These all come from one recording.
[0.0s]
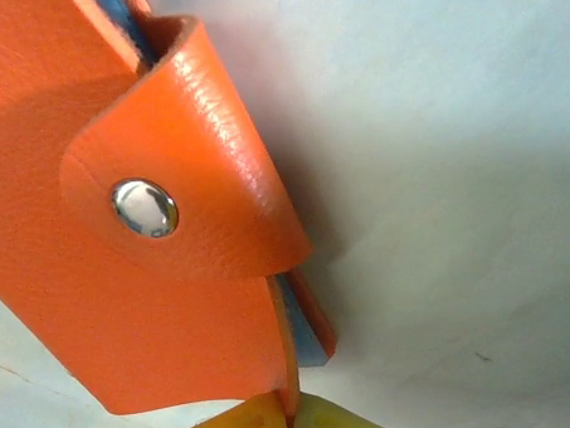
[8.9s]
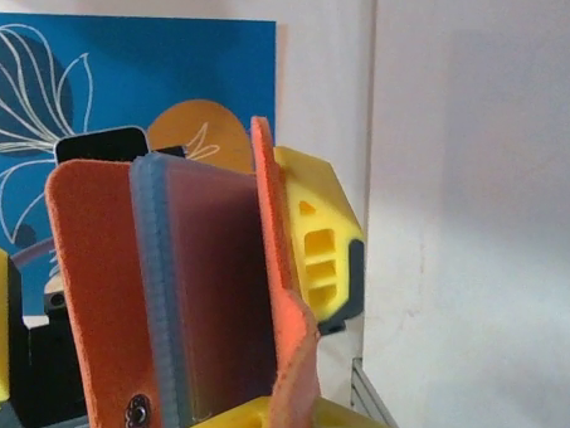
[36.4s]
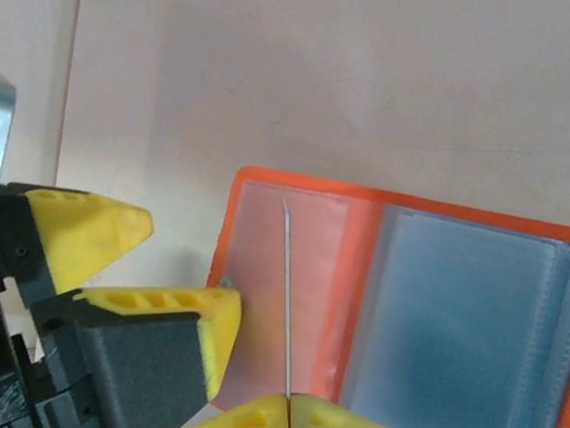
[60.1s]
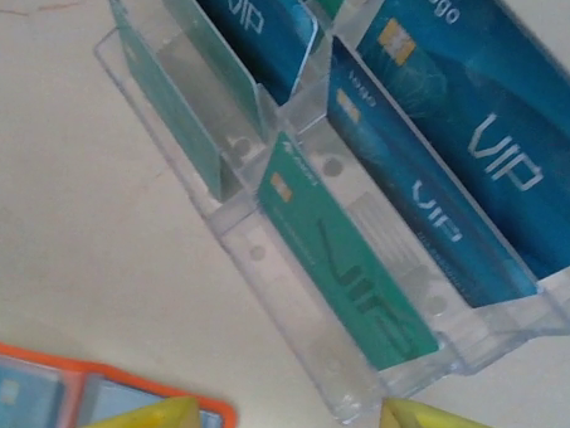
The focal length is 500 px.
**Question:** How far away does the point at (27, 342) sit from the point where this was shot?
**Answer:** 0.249 m

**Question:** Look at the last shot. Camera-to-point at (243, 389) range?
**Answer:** 0.223 m

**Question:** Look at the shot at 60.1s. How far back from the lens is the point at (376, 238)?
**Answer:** 0.221 m

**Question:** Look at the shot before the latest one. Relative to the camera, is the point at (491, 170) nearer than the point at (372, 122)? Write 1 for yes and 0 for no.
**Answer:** 1

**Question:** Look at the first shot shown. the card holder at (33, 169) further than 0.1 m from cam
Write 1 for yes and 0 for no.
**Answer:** 0

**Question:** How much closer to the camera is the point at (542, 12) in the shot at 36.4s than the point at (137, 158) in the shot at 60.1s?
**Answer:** 0.106 m

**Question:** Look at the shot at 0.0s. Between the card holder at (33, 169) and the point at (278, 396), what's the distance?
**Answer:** 0.055 m

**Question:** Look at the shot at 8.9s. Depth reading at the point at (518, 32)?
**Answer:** 0.331 m

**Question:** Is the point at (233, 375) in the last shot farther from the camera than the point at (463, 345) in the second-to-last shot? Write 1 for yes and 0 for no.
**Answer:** 1

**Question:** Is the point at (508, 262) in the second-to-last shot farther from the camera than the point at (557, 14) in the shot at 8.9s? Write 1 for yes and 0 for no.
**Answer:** 0

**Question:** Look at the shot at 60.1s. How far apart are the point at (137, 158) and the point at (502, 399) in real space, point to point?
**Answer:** 0.202 m

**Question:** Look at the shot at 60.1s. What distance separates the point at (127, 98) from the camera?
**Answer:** 0.257 m

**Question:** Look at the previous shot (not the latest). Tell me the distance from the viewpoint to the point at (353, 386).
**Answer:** 0.173 m

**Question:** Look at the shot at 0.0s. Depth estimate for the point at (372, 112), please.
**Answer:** 0.068 m

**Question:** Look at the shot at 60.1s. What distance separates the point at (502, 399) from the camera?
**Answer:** 0.201 m

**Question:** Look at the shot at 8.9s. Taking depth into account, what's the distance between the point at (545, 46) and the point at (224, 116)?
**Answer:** 0.466 m

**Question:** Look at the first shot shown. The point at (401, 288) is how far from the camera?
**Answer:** 0.085 m

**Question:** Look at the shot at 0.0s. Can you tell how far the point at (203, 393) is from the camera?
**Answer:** 0.099 m

